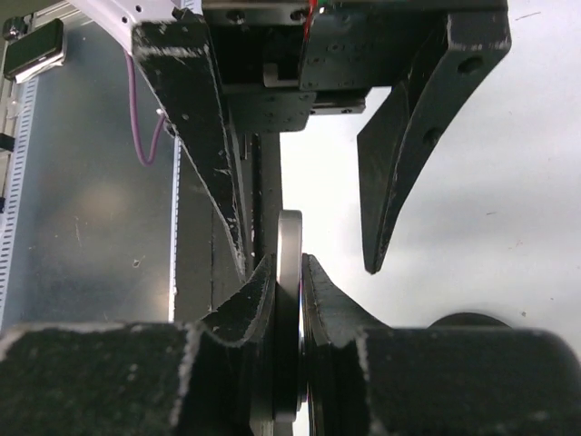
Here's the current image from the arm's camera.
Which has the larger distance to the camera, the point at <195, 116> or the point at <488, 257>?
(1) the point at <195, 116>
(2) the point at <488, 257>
(2) the point at <488, 257>
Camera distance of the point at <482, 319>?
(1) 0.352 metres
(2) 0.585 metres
(1) 0.352 metres
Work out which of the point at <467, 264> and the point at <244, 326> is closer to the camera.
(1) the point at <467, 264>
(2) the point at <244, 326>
(2) the point at <244, 326>
